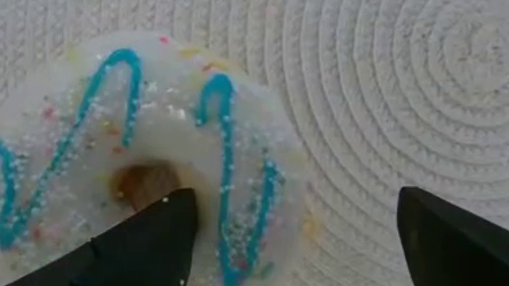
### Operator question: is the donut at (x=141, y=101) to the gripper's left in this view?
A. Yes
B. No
A

